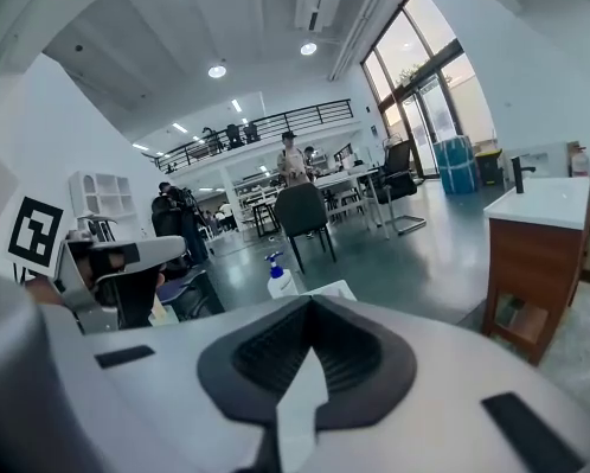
### how far away is the point at (171,91) from the camera in this shot
~3.89m.

### What's the depth to the point at (242,266)?
~2.38m.

### Looking at this photo, what's the depth of the point at (281,281)?
~0.41m.

### Which of the point at (374,158) and the point at (397,81) is at the greater distance from the camera?
The point at (374,158).

### Between the point at (228,120) and the point at (342,257), which is at greater depth?
The point at (228,120).

